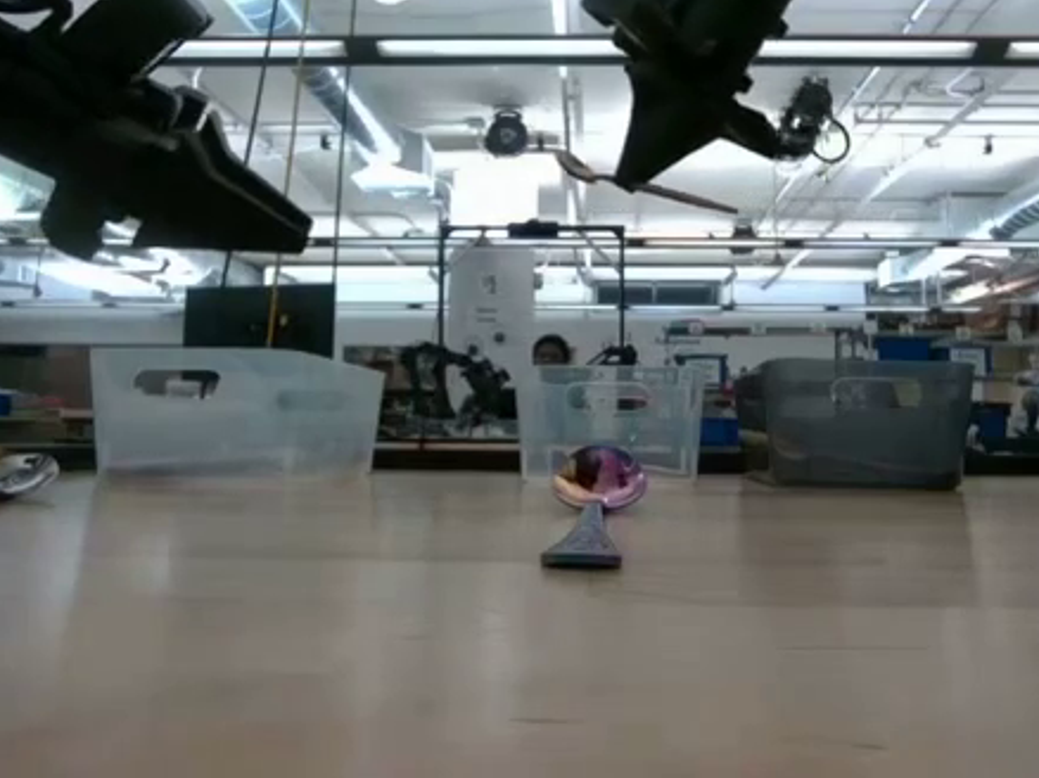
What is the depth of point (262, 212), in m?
0.381
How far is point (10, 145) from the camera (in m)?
0.346
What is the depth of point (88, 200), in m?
0.301
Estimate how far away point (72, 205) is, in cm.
30.0
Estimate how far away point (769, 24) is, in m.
0.503
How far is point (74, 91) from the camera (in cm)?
34.5
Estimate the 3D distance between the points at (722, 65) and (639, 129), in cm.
6.7
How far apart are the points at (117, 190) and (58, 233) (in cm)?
2.9
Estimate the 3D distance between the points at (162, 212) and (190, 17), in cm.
8.8
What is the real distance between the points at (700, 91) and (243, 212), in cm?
30.9
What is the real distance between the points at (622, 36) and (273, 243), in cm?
29.9
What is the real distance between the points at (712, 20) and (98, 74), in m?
0.344
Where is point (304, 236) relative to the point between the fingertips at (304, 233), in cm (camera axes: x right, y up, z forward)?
0.7, -0.4, -2.0
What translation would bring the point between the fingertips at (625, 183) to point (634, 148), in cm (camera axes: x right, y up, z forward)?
0.6, 2.1, -1.3
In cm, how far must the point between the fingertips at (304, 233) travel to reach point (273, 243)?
2.8
